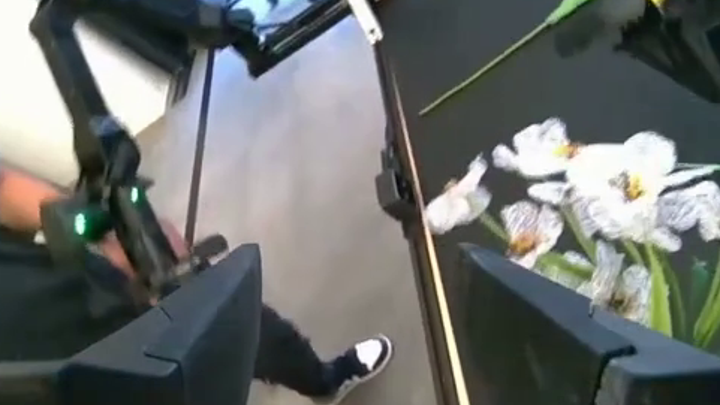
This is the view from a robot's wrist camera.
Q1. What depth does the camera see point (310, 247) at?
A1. Estimated at 192.5 centimetres.

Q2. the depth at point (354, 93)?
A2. About 222.1 centimetres from the camera.

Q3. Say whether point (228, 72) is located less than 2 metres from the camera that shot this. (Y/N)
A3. N

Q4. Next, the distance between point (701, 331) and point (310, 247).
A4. Approximately 160.4 centimetres.

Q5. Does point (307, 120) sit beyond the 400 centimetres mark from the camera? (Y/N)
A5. N

